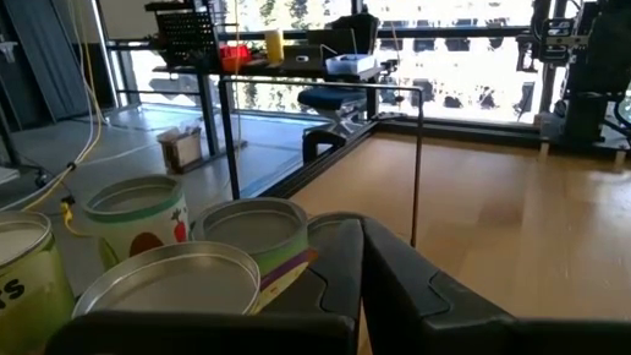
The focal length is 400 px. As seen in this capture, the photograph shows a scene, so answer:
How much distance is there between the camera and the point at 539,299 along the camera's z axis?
13.56 inches

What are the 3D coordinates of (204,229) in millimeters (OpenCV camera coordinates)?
(-64, 30, 229)

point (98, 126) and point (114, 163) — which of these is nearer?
point (114, 163)

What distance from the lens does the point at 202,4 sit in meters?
2.192

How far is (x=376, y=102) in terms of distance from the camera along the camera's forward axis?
258.1cm

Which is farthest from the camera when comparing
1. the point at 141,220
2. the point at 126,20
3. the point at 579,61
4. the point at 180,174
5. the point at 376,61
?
the point at 126,20

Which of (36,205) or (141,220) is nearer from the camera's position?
(141,220)

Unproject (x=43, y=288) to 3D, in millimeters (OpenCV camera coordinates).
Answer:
(-131, 53, 192)

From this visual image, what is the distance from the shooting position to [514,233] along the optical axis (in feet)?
1.457

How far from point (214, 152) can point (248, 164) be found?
322mm

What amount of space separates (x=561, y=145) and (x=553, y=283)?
380 millimetres

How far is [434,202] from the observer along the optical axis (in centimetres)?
52.4

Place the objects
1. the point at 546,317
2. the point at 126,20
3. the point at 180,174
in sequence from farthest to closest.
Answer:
the point at 126,20
the point at 180,174
the point at 546,317

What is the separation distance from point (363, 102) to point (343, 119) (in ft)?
1.288

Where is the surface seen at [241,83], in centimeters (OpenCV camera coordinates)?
(-71.9, -91.2, 384.8)

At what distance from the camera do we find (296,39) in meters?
2.383

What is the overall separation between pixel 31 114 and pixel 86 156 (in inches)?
49.87

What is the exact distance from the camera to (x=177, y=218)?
270mm

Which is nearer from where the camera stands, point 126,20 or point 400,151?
point 400,151

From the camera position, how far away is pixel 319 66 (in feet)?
6.836

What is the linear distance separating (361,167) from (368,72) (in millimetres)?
1692

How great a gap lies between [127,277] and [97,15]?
4514 millimetres

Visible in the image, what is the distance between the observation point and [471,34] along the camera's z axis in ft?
10.092
